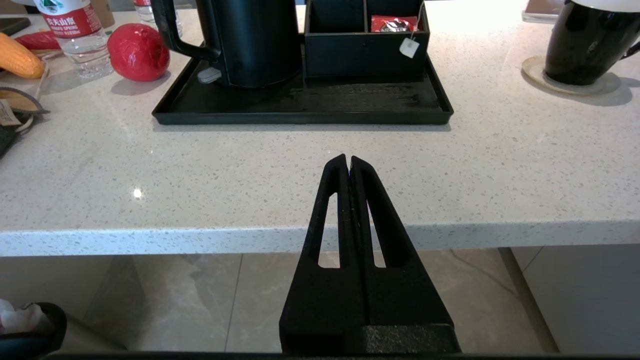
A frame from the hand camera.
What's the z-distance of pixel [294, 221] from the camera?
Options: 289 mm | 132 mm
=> 289 mm
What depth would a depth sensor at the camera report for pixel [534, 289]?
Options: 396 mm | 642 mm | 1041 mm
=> 1041 mm
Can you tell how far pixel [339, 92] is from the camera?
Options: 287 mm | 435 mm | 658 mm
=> 435 mm
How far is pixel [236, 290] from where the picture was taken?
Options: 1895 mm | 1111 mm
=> 1111 mm
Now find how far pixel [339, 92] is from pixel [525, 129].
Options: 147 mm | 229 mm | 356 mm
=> 229 mm
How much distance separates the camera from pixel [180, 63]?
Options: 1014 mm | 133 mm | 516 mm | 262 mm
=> 516 mm
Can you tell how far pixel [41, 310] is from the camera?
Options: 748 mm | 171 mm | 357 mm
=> 748 mm
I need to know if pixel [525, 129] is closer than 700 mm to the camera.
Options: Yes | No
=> Yes
